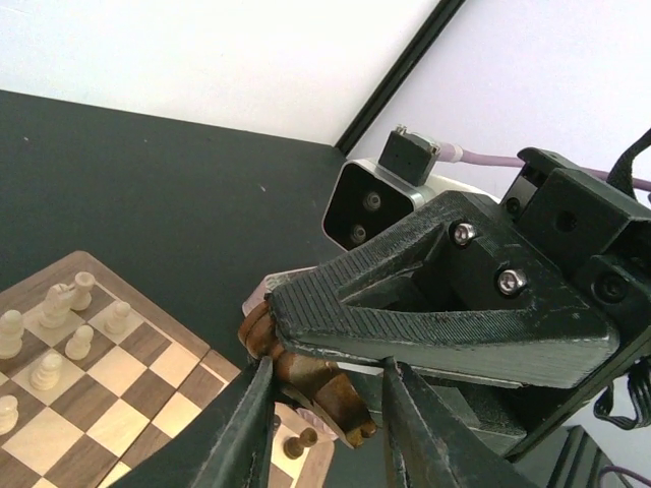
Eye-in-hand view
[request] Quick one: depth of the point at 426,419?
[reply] Maybe 0.064m.
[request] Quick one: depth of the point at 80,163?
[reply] Maybe 0.444m.
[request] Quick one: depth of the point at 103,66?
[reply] Maybe 0.514m.
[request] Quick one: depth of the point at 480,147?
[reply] Maybe 0.755m.
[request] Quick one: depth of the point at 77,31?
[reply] Maybe 0.467m.
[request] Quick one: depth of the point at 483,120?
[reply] Maybe 0.749m.
